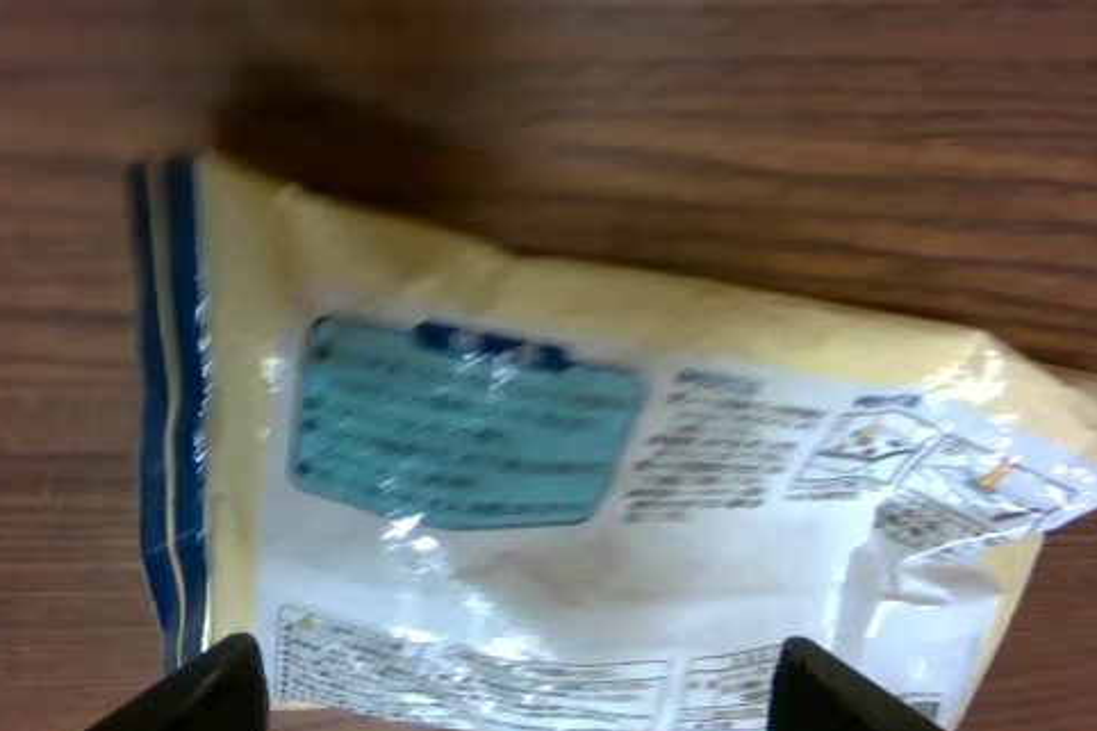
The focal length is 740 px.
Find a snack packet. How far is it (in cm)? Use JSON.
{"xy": [533, 477], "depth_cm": 15.9}
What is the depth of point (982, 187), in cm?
15.3
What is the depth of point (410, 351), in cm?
14.2
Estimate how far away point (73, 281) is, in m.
0.144
